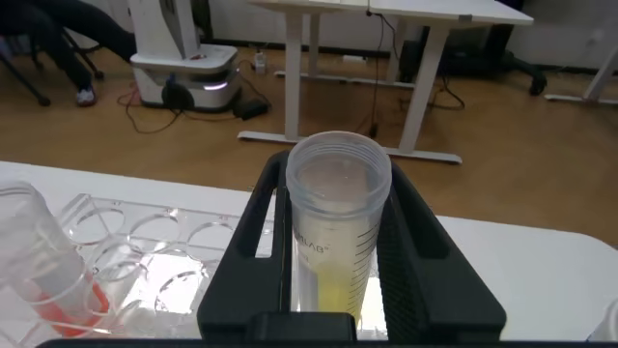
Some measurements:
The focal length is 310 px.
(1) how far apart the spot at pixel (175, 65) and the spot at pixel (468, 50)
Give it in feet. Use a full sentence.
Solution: The real-world distance between the spot at pixel (175, 65) and the spot at pixel (468, 50) is approximately 7.5 feet.
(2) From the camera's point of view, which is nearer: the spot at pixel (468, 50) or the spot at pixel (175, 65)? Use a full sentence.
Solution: Comparing how far the spot at pixel (468, 50) and the spot at pixel (175, 65) are from the camera, the nearer is the spot at pixel (175, 65).
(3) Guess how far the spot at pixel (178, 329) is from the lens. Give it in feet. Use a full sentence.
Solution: The z-distance from the camera to the spot at pixel (178, 329) is 0.7 feet.
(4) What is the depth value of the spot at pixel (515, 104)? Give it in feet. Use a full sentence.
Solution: The spot at pixel (515, 104) appears at a camera distance of 7.3 feet.
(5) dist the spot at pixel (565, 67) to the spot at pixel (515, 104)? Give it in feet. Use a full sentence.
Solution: The vector from the spot at pixel (565, 67) to the spot at pixel (515, 104) has a length of 3.6 feet.
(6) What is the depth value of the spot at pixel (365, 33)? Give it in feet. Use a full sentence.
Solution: Relative to the camera, the spot at pixel (365, 33) sits at a depth of 9.5 feet.
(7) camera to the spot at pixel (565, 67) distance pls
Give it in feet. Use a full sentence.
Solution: The spot at pixel (565, 67) appears at a camera distance of 9.2 feet.
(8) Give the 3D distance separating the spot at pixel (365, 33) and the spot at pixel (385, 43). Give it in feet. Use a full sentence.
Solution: A string stretched from the spot at pixel (365, 33) to the spot at pixel (385, 43) would measure 0.7 feet.
